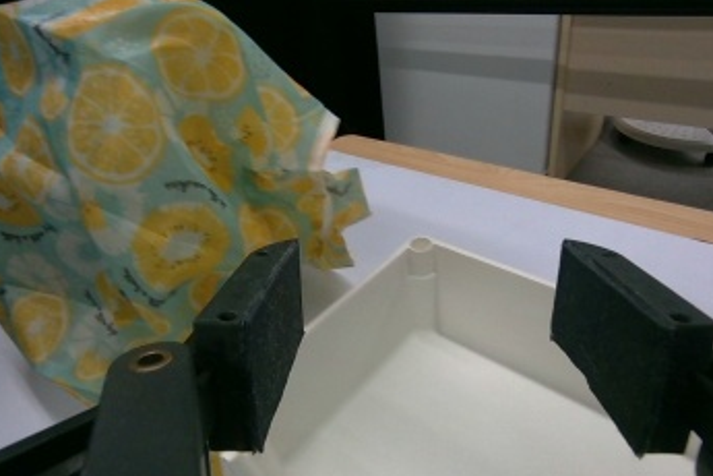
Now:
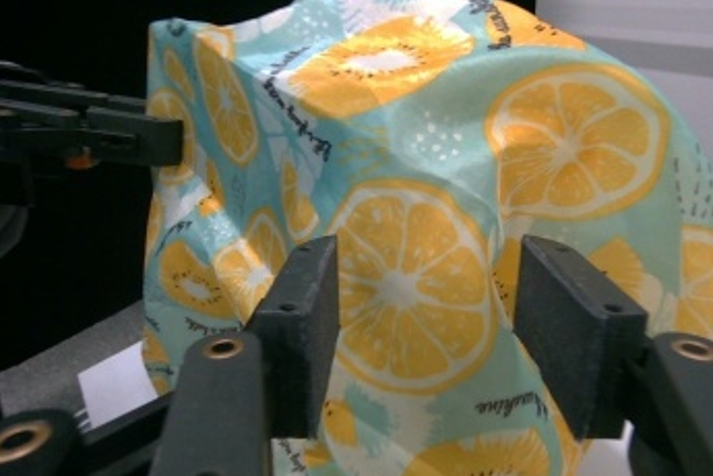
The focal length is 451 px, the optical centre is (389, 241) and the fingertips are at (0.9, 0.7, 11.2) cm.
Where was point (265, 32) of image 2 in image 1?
[38, 3]
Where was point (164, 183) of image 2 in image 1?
out of view
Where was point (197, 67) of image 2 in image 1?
out of view
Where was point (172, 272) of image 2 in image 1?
out of view
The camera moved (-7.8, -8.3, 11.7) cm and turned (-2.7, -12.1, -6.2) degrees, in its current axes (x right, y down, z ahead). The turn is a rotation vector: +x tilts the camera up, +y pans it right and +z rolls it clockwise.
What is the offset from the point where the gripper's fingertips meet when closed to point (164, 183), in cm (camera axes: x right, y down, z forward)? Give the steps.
Same point in image 1: out of view, so can't triangulate
Depth by eye ≈ 24.4 cm
Right of the camera = (x - centre x) · depth / focal length = (164 - 389) · 24.4 / 451 = -12.2 cm
Down from the camera = (y - centre y) · depth / focal length = (183 - 241) · 24.4 / 451 = -3.1 cm
From the fingertips = (right, down, depth) - fingertips = (-12.2, -3.1, 24.4) - (0.9, 0.7, 11.2) = (-13.1, -3.8, 13.2) cm
Is that point where the fingertips would close? no
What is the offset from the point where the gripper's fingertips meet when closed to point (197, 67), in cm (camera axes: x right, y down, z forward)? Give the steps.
Same point in image 1: out of view, so can't triangulate
Depth by eye ≈ 20.7 cm
Right of the camera = (x - centre x) · depth / focal length = (197 - 389) · 20.7 / 451 = -8.8 cm
Down from the camera = (y - centre y) · depth / focal length = (67 - 241) · 20.7 / 451 = -8.0 cm
From the fingertips = (right, down, depth) - fingertips = (-8.8, -8.0, 20.7) - (0.9, 0.7, 11.2) = (-9.7, -8.7, 9.5) cm
Is that point where the fingertips would close? no
